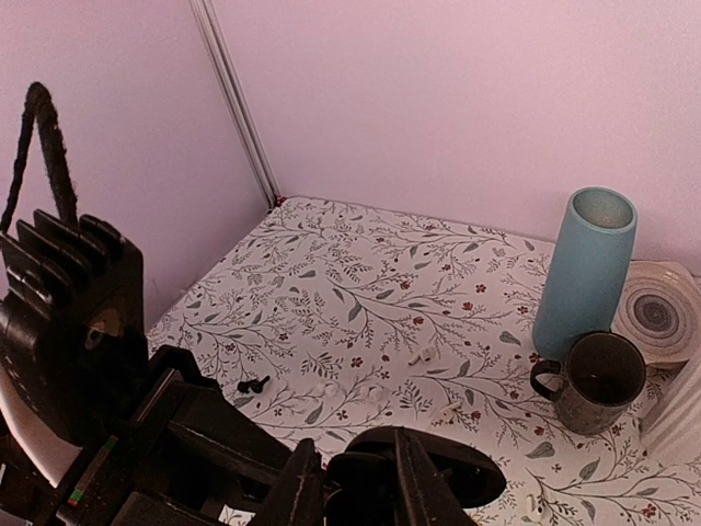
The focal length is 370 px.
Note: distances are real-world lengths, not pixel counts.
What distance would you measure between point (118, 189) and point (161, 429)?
0.633m

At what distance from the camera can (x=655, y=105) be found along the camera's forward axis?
0.338 meters

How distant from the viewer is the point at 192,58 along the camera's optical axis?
25.20 inches

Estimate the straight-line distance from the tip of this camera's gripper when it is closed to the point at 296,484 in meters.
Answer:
0.028

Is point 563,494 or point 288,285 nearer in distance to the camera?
point 563,494

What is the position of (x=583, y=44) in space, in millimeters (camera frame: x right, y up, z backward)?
(290, 271, -352)

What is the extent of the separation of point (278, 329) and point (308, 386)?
0.121 meters

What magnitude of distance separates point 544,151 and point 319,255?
42.2cm

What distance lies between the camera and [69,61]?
17.33 inches

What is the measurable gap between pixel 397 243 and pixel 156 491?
58.8cm

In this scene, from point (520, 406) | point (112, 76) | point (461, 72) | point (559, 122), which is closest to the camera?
point (520, 406)

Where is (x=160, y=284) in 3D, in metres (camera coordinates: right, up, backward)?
(-0.397, -0.049, -0.707)

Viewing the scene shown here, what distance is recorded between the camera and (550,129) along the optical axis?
456mm

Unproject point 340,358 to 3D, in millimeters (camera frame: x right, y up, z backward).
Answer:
(-16, -134, -500)

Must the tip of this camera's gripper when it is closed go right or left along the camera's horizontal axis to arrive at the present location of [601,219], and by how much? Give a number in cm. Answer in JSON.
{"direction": "right", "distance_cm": 25.0}

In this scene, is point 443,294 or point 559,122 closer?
point 559,122

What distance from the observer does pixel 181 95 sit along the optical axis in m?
0.646

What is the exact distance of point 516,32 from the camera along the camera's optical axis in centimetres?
39.3

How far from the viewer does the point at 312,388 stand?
0.474 metres

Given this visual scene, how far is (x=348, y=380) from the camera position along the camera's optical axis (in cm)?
47.0

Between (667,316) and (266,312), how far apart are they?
61.8 cm

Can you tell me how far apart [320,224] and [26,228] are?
2.322 ft

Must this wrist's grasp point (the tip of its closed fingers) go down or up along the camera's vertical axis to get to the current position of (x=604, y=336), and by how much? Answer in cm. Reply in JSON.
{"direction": "down", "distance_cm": 2.9}

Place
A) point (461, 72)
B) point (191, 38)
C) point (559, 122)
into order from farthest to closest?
point (191, 38) → point (461, 72) → point (559, 122)

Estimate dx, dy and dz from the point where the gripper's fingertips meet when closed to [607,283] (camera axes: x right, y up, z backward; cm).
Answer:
(24.1, 3.1, -20.4)

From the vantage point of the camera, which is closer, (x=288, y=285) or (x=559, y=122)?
(x=559, y=122)

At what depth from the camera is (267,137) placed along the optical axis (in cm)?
79.4
